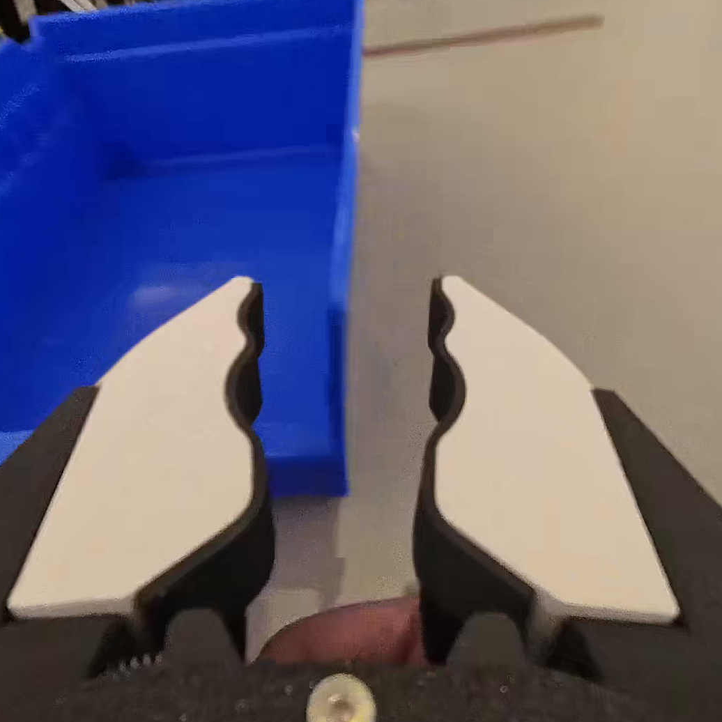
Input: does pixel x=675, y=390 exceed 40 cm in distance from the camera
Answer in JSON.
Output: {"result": false}
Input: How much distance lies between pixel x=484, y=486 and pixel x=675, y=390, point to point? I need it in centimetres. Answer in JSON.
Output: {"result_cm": 19.1}
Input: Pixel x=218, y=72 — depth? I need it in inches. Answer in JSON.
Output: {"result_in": 13.8}
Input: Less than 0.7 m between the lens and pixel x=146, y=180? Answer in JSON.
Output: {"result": true}
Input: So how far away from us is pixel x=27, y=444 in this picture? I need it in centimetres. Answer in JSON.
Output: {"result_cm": 8.1}
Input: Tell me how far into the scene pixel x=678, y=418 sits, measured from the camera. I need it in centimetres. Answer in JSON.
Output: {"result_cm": 22.3}
